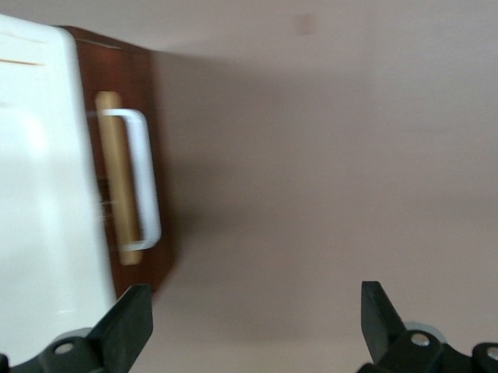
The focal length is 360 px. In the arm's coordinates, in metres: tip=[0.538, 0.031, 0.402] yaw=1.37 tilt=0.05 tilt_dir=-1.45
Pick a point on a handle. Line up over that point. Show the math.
Handle: pixel (144, 171)
Going straight down, the gripper lands at: (283, 144)
Gap right in the image ~ -0.179 m
Gap up in the image ~ -0.021 m
Image right, in the arm's axes = (cos(yaw), sin(yaw)) = (cos(1.37), sin(1.37)) = (0.199, 0.980)
Image up, in the arm's axes = (-sin(yaw), cos(yaw)) = (-0.980, 0.199)
Move = gap right * image right + gap up * image up = -0.179 * (0.199, 0.980) + (-0.021) * (-0.980, 0.199) = (-0.015, -0.180) m
Goal = tip + move = (0.538, 0.031) + (-0.015, -0.180) = (0.523, -0.149) m
Distance to move = sqrt((-0.015)**2 + (-0.180)**2) = 0.181 m
Lined up already (within 0.02 m)? 0.181 >= 0.02, so no
